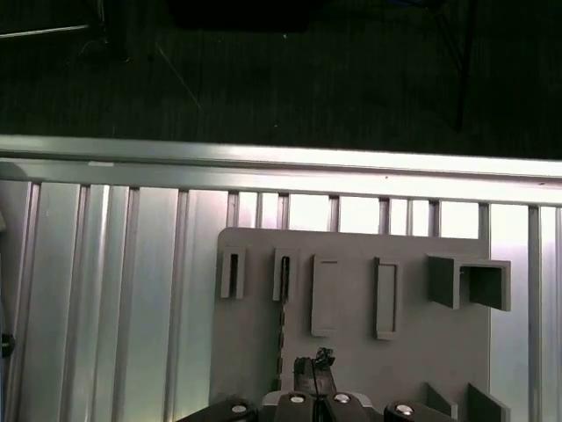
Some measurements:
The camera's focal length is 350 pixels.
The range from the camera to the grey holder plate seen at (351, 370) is 25.9 cm.
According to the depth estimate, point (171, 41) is 107.5 cm from the camera.
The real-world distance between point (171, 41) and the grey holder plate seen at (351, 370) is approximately 111.8 cm.
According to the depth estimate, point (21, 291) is 26.4 cm from the camera.
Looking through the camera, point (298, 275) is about 26.0 cm away.
